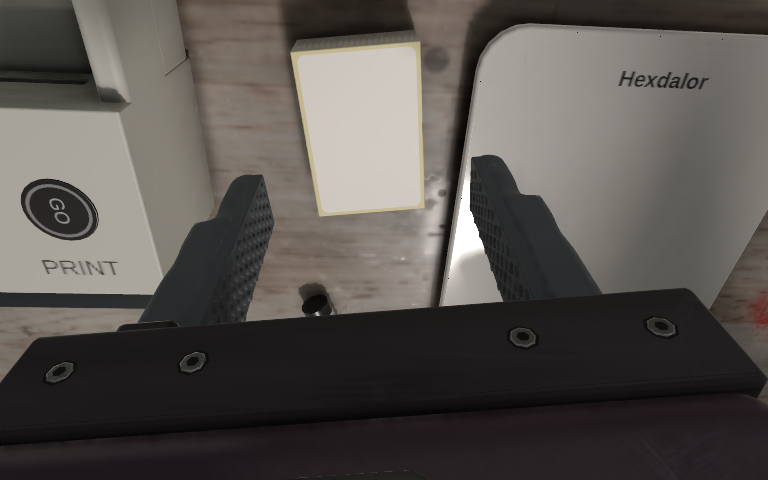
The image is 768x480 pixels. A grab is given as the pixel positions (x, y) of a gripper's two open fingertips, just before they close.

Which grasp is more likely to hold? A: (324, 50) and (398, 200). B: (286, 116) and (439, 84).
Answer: B

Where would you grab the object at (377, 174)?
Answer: [[286, 129], [442, 116]]

